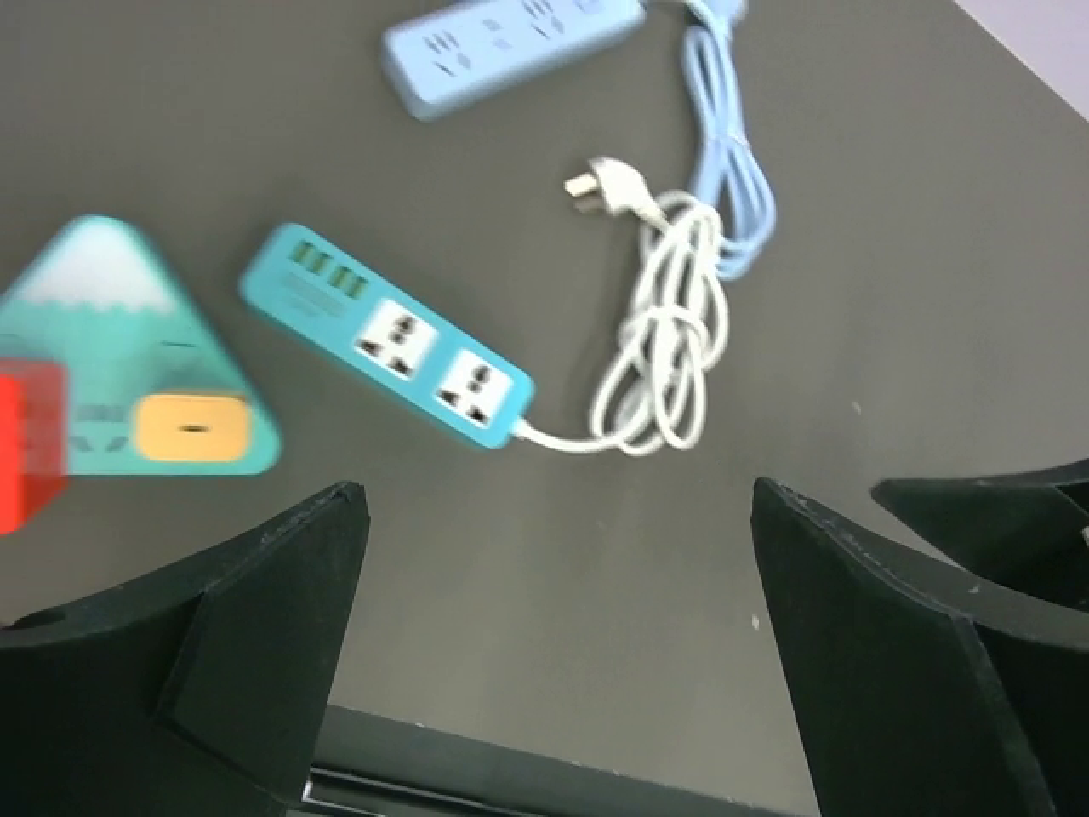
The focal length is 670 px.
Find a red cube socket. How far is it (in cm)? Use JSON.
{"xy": [31, 383], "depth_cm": 25.3}
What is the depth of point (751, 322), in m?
0.485
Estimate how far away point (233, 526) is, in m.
0.347
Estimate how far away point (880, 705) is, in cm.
8.9
